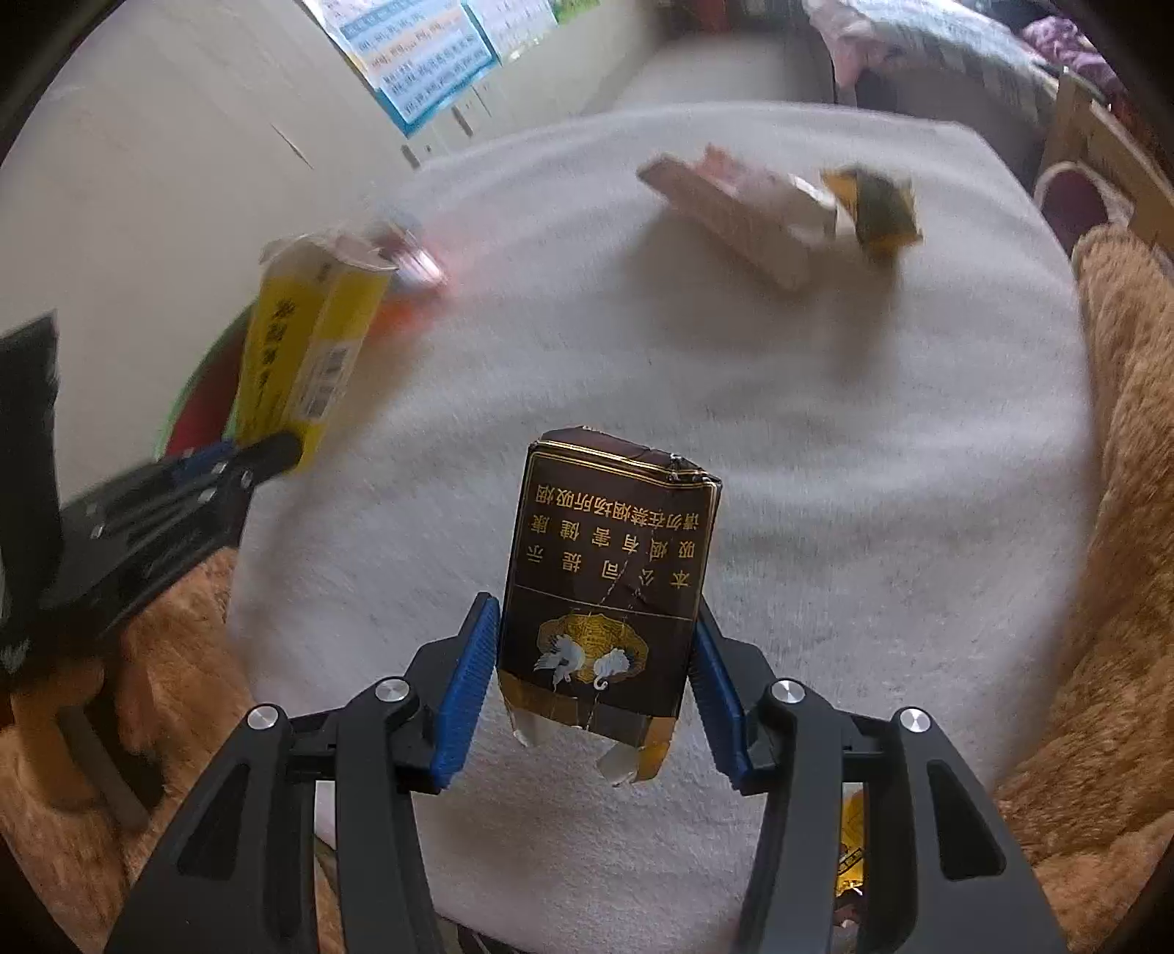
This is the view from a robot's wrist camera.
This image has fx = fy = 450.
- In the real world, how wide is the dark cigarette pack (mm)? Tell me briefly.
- Looks like 46 millimeters.
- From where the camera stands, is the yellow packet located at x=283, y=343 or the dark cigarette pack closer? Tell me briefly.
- That would be the dark cigarette pack.
